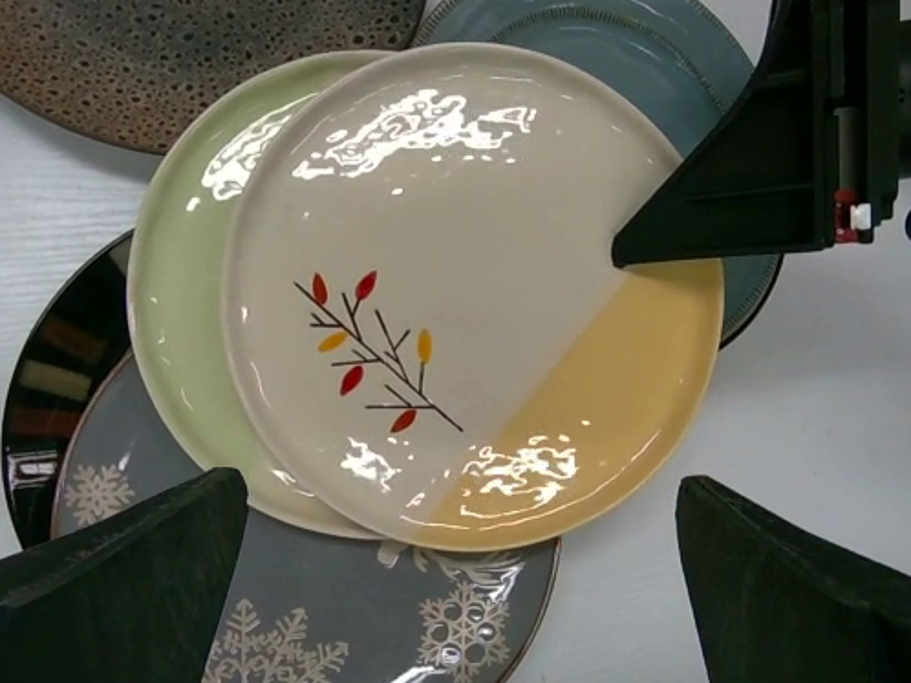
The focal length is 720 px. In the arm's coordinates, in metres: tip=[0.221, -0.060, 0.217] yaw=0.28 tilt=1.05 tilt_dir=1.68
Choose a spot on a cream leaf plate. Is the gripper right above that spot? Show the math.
Cream leaf plate: pixel (456, 303)
Going straight down, the gripper lands at: (359, 495)
Offset right in the image ≈ 0.036 m
Offset up in the image ≈ 0.082 m
Image right, in the arm's axes = (cos(yaw), sin(yaw)) = (cos(0.28), sin(0.28)) = (0.961, 0.276)
Image up, in the arm's axes = (-sin(yaw), cos(yaw)) = (-0.276, 0.961)
Move = offset right * image right + offset up * image up = 0.036 * (0.961, 0.276) + 0.082 * (-0.276, 0.961) = (0.012, 0.089) m
New position = tip + move = (0.221, -0.060) + (0.012, 0.089) = (0.233, 0.029) m
Distance to move = sqrt(0.012^2 + 0.089^2) = 0.090 m
Lined up (within 0.02 m)? 0.090 >= 0.02, so no
